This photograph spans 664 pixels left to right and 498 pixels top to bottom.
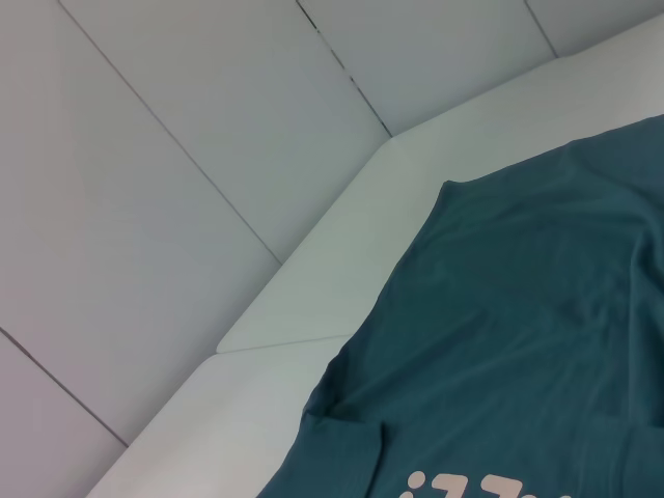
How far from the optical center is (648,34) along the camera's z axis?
828 millimetres

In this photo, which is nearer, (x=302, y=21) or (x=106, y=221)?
(x=106, y=221)

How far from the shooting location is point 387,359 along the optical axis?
23.94 inches

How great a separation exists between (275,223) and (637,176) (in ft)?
2.215

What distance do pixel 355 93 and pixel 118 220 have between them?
1.794 feet

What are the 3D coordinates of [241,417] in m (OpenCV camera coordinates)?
(-0.112, 0.193, 0.731)

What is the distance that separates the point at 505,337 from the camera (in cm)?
51.9

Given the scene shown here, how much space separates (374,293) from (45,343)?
1.573 feet

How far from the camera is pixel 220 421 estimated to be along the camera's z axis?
760mm

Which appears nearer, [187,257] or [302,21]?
[187,257]

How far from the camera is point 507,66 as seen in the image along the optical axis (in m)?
1.042

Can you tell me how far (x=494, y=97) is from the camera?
104.9cm

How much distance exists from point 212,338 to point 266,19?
0.583 metres

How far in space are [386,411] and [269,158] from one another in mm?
687

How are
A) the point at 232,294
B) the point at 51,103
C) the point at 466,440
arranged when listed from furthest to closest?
the point at 232,294 → the point at 51,103 → the point at 466,440

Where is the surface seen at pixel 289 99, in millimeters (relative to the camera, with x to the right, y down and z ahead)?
(-90, -283, 1172)

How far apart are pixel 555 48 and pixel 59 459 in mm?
945

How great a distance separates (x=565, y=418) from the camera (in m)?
0.411

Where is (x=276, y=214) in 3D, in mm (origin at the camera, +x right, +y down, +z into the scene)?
(-112, -67, 1135)

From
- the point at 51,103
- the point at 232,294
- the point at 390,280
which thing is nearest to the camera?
the point at 390,280

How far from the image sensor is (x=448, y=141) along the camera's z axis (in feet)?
3.366

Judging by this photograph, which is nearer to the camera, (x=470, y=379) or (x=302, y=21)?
(x=470, y=379)

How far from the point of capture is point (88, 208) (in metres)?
0.942
